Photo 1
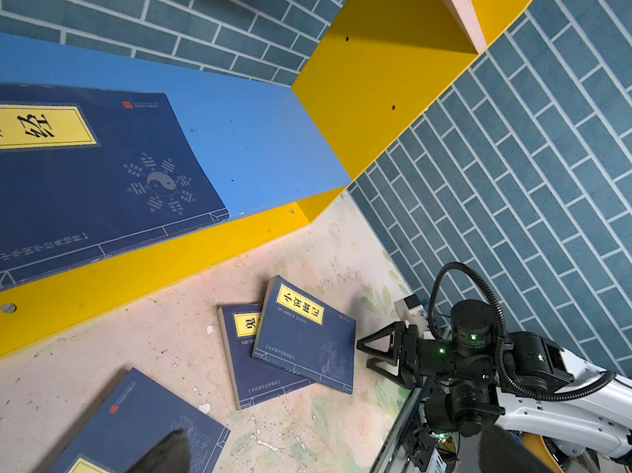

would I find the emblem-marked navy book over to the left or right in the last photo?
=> Left
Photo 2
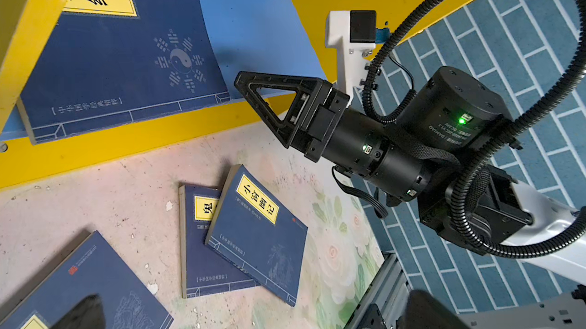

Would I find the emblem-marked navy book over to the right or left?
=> Left
